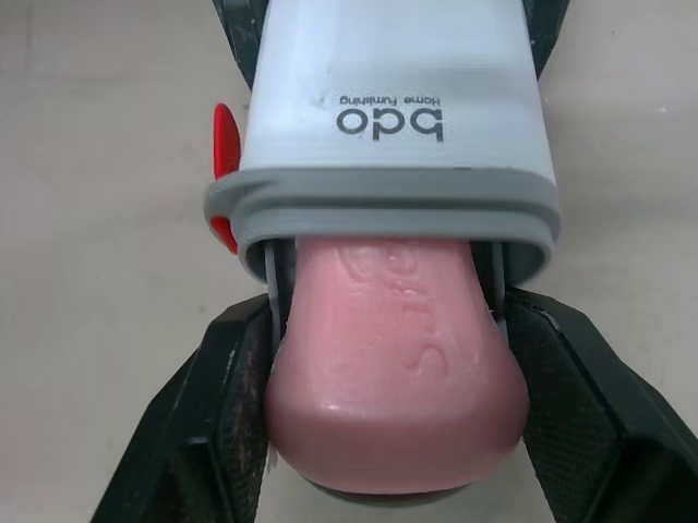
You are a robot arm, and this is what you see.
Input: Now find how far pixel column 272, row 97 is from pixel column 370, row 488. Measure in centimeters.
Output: Around 7.7 cm.
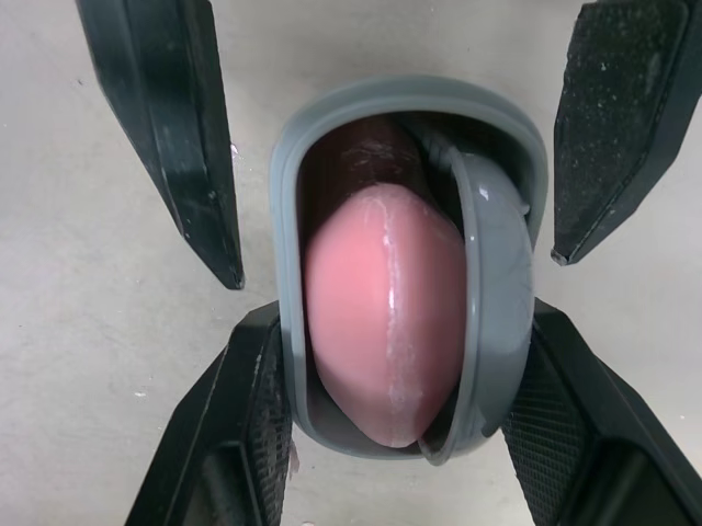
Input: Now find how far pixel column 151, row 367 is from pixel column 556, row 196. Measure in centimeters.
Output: Around 14.1 cm.
